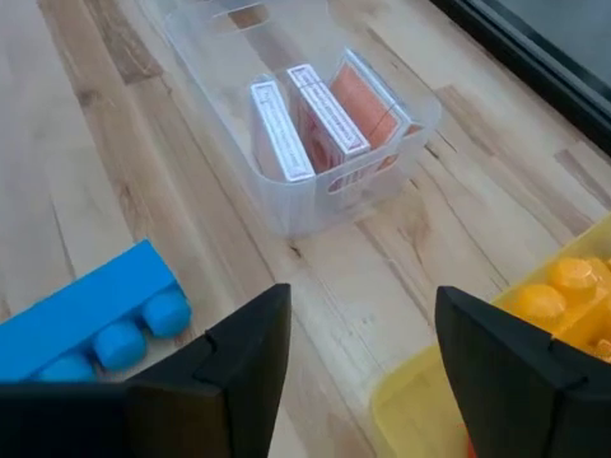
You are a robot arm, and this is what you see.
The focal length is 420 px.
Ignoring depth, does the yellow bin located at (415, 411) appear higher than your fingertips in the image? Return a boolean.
false

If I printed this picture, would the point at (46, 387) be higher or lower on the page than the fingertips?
lower

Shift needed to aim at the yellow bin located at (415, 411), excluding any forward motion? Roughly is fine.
right by 5 cm / down by 14 cm

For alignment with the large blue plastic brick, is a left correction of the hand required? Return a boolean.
true

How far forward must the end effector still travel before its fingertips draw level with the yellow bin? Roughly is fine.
about 11 cm

